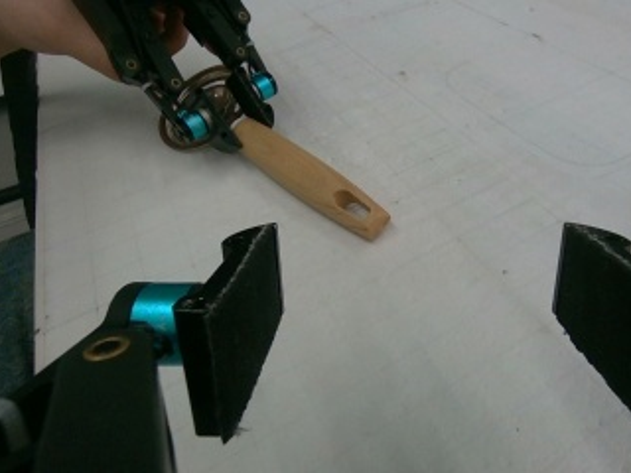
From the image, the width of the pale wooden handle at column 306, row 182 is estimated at 0.023 m.
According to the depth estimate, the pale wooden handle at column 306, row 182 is 0.229 m from the camera.
